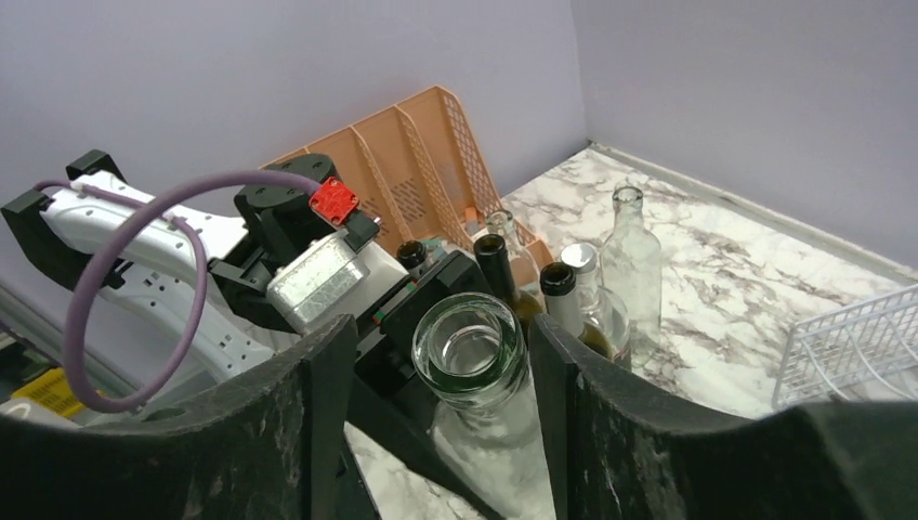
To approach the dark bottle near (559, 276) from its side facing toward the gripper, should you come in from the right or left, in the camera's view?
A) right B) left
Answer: B
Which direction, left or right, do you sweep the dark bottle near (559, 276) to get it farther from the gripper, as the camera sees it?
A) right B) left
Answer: A
